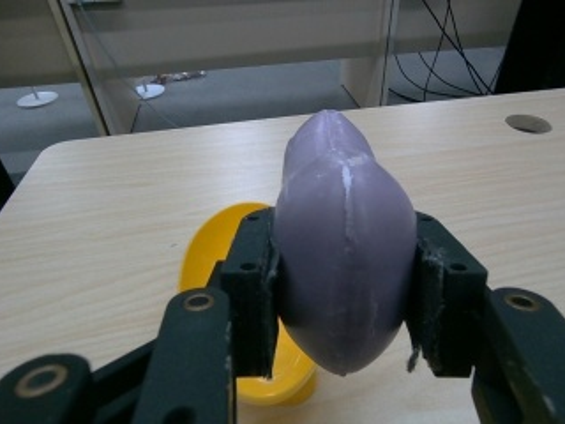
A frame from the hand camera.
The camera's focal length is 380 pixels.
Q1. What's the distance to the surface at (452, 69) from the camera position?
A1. Looks like 198.9 centimetres.

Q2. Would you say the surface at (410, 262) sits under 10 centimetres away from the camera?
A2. yes

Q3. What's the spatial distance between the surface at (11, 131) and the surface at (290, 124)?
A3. The distance is about 227.4 centimetres.

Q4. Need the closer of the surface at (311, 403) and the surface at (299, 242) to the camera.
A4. Closer: the surface at (299, 242)

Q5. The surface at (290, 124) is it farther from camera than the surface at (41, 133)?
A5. no

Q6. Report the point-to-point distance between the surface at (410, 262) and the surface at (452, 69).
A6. About 223.7 centimetres.

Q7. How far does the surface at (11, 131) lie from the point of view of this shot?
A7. Its depth is about 216.6 centimetres.

